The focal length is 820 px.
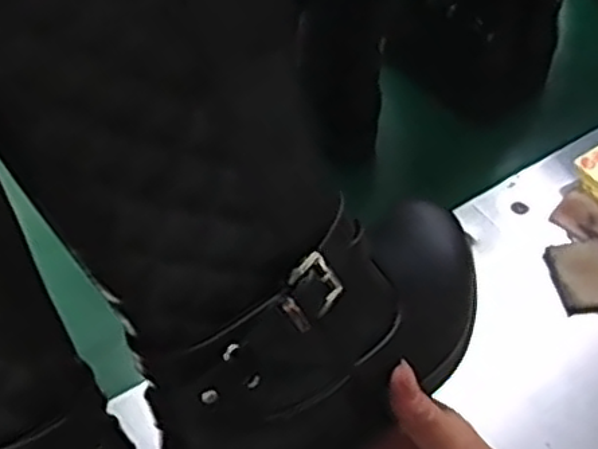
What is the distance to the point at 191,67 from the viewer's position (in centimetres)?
30.5

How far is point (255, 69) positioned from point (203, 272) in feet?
0.28

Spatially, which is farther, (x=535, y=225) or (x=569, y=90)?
(x=569, y=90)

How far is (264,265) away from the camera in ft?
1.10

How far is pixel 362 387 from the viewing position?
374 millimetres

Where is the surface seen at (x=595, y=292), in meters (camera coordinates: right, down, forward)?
(0.225, 0.051, 0.623)

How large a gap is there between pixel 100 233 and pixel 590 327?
1.435 feet

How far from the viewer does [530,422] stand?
557 millimetres

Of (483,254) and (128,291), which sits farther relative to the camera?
(483,254)

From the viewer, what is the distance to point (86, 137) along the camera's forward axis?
0.28 m

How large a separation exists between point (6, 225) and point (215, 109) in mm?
96

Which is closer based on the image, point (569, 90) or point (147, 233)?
point (147, 233)

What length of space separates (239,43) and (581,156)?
1.523 ft

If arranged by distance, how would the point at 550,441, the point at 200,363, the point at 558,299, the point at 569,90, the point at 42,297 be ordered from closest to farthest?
the point at 42,297 → the point at 200,363 → the point at 550,441 → the point at 558,299 → the point at 569,90

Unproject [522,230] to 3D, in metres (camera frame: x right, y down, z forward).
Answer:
(0.183, 0.005, 0.677)

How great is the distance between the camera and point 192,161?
316 mm

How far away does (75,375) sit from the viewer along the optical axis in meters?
0.30

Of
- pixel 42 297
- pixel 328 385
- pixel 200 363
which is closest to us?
pixel 42 297

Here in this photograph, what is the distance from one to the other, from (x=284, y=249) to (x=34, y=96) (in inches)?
4.84

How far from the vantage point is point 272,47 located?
343 millimetres

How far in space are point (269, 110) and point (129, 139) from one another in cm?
7.2

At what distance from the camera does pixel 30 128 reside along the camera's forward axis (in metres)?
0.26

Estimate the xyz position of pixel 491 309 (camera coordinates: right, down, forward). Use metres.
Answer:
(0.144, 0.064, 0.616)
